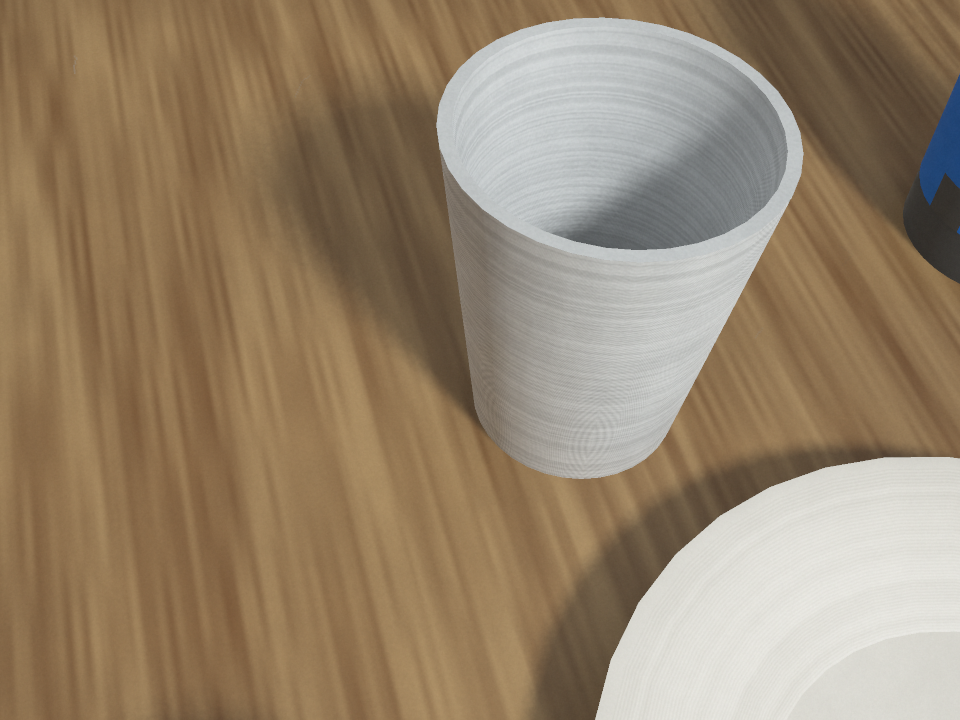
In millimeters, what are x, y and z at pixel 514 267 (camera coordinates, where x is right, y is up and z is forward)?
(6, 17, 232)

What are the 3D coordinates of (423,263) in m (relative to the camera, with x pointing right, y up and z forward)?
(-0.015, 0.026, 0.334)

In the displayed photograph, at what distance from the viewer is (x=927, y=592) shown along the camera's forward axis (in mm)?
269

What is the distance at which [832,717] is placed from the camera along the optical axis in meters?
0.254

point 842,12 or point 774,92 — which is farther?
point 842,12

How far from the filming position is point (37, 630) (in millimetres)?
262

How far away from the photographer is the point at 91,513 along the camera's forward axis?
28.1 cm

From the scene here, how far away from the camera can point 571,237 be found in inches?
11.86

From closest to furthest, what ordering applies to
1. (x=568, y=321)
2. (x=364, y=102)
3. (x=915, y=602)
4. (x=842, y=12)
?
(x=568, y=321) < (x=915, y=602) < (x=364, y=102) < (x=842, y=12)

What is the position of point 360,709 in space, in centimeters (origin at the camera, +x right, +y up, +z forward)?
(-2.5, -7.2, 25.5)

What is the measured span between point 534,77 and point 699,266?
67 mm

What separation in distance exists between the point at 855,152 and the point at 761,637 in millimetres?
173

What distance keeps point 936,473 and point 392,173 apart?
0.555ft

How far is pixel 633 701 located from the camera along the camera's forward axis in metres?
0.241

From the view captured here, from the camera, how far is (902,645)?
10.44 inches

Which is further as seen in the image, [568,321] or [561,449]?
[561,449]

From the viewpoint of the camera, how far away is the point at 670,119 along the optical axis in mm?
273

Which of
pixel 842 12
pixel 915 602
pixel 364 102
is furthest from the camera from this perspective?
pixel 842 12

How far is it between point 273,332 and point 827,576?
0.483 feet

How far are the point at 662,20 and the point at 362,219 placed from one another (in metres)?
0.134

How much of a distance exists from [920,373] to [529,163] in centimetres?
11.8

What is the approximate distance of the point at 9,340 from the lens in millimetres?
311
